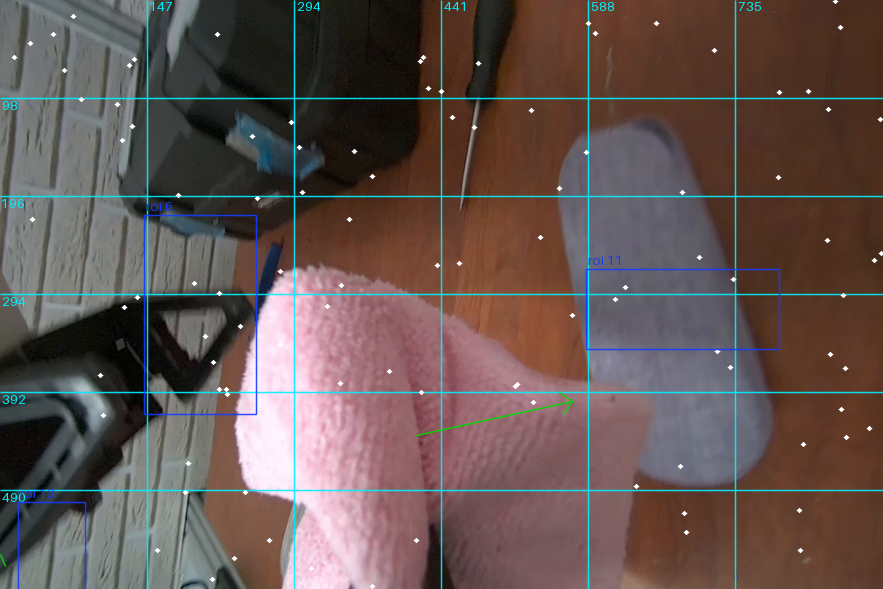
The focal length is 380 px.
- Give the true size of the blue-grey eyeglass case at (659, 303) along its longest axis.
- 16.5 cm
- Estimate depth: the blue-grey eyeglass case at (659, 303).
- 16.6 cm
